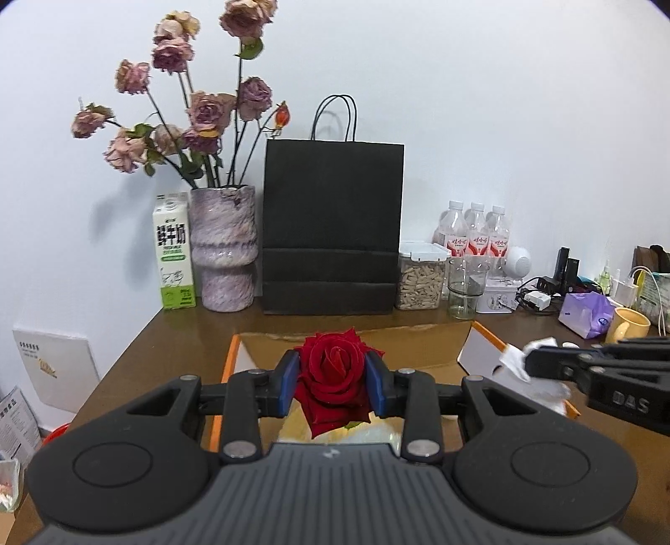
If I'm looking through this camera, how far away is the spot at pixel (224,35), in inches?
19.8
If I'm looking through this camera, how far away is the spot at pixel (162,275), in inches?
22.0
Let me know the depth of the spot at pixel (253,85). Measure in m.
0.408
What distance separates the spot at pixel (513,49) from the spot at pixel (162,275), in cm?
100.9
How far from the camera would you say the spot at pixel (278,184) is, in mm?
529
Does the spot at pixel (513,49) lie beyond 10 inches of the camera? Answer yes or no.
yes
